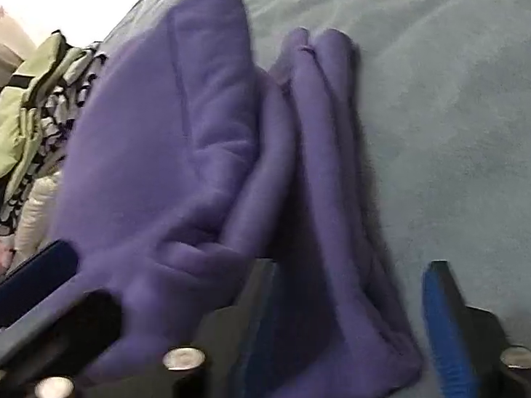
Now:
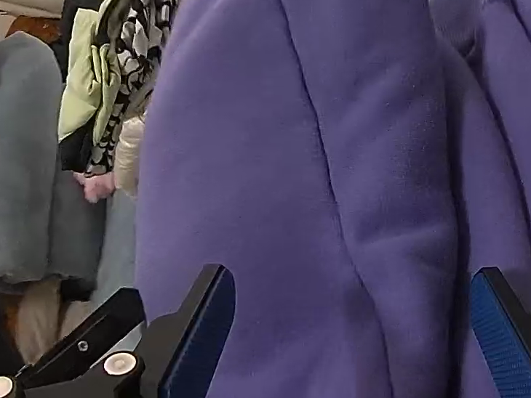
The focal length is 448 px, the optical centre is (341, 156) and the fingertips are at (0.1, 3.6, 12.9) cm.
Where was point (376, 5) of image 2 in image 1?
[221, 39]
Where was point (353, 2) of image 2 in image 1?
[210, 37]
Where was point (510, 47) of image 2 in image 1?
[306, 73]
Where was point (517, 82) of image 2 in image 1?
[307, 90]
